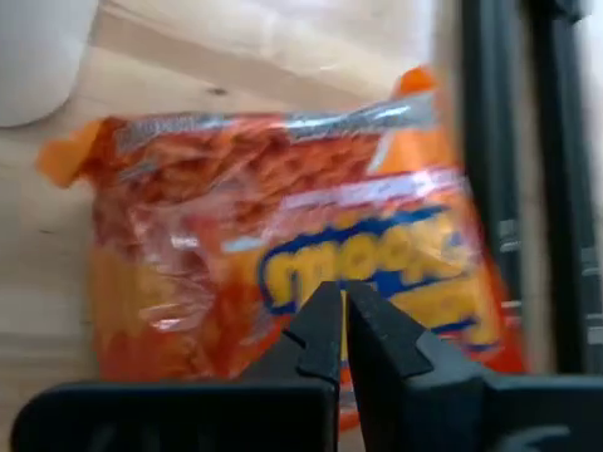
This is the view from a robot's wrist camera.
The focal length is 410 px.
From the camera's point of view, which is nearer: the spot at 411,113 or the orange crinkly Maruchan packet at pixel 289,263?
The orange crinkly Maruchan packet at pixel 289,263 sits closer.
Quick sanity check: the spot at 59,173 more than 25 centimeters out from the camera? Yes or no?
No
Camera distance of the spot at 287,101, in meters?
About 0.180 meters.
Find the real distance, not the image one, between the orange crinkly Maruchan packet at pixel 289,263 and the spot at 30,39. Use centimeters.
My estimate is 12.3 centimeters.
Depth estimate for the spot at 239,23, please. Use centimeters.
It's roughly 18.0 centimeters from the lens.
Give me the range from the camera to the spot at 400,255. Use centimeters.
It's about 13.4 centimeters away.
